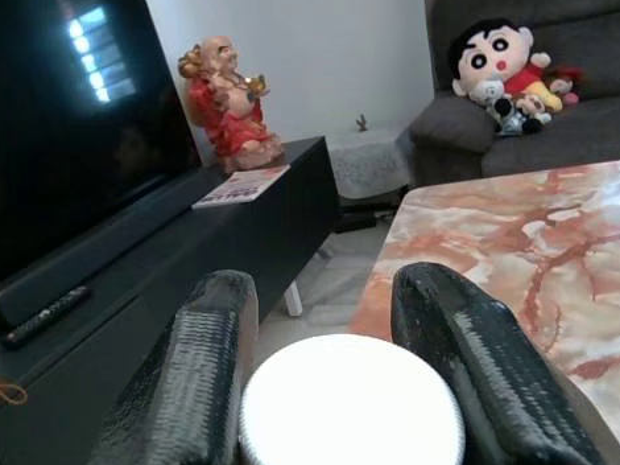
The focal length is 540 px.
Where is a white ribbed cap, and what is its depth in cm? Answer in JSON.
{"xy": [352, 441], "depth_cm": 6.1}
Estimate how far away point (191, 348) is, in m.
0.066
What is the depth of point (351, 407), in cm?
6.4
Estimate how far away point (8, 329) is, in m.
0.954
